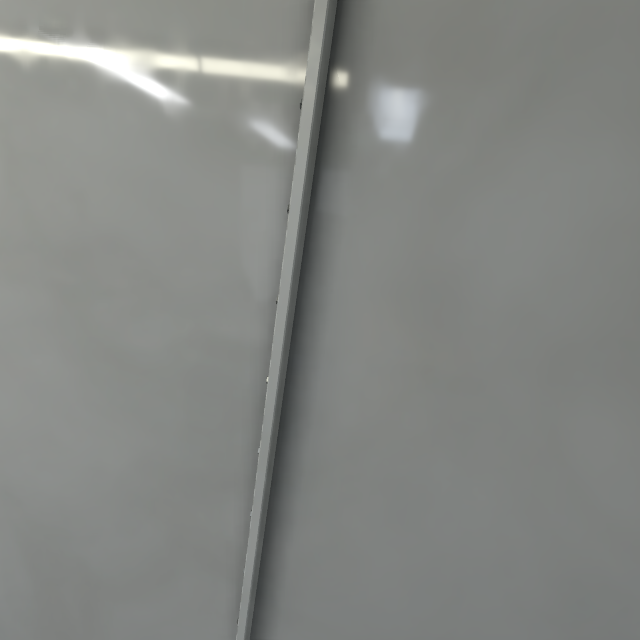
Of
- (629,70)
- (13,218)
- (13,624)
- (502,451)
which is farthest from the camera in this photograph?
(13,624)

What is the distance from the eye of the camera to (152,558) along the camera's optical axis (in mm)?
609

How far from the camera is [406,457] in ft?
1.564

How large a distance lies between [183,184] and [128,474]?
44.8cm

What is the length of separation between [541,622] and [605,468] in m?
0.249

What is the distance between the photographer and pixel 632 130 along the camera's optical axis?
34.9cm

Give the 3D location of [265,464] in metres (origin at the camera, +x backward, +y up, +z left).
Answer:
(-0.477, -0.189, 0.071)

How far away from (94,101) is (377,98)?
33.7 centimetres

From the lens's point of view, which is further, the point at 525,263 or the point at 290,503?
the point at 290,503

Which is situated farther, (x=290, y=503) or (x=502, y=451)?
(x=290, y=503)

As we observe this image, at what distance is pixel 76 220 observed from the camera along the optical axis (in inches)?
19.00

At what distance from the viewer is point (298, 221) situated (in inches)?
15.47

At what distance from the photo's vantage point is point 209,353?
1.621ft

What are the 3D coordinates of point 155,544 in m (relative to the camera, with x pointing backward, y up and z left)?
(-0.600, -0.368, 0.270)

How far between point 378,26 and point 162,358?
468mm

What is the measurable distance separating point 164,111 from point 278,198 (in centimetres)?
16.7

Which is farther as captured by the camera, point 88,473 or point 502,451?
point 88,473

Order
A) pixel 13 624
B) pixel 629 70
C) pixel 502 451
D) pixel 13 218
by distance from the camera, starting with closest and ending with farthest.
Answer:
pixel 629 70 → pixel 502 451 → pixel 13 218 → pixel 13 624

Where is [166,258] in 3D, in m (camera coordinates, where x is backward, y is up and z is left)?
(-0.472, 0.079, 0.198)

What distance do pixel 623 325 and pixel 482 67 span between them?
304mm

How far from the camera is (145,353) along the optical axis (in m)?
0.513

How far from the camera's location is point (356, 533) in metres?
0.521

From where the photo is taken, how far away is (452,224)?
0.398 meters
